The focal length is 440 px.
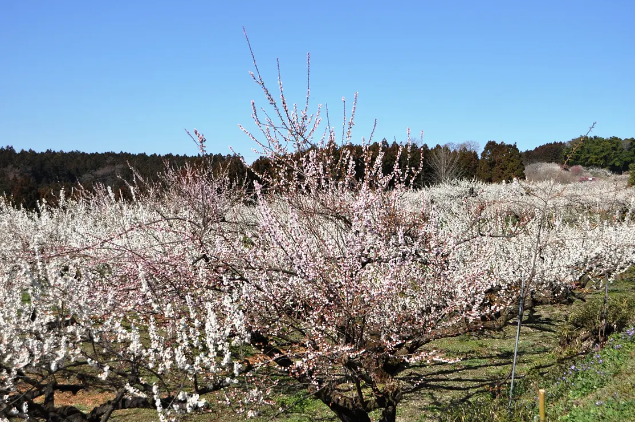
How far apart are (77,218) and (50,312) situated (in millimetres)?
10384

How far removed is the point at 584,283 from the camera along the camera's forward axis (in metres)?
14.6

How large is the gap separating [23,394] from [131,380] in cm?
160

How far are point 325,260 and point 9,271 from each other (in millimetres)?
6453

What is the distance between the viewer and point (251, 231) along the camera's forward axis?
799 centimetres

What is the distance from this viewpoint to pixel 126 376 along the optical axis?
5209 mm

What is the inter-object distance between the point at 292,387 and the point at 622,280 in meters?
14.2

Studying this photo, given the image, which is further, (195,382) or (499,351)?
(499,351)

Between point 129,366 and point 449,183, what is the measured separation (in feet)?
92.5

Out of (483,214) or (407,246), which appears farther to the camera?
(483,214)

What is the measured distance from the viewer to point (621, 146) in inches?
1960

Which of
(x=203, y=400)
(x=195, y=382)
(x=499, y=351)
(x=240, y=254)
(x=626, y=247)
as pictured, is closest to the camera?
(x=203, y=400)

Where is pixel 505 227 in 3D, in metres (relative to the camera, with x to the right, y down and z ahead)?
(6.17, 0.54, 14.33)

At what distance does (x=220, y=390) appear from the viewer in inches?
286

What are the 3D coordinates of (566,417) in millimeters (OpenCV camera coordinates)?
(2898, 2401, 5021)

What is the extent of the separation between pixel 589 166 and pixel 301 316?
53579 mm

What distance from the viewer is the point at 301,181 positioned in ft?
28.2

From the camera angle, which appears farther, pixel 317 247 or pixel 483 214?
pixel 483 214

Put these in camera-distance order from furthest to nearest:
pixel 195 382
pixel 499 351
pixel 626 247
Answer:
1. pixel 626 247
2. pixel 499 351
3. pixel 195 382

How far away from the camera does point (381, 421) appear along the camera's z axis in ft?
20.4

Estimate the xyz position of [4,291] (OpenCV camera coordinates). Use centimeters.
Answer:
(-536, 138, 768)

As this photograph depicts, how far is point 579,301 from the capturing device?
14706 millimetres

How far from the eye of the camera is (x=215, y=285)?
7291mm
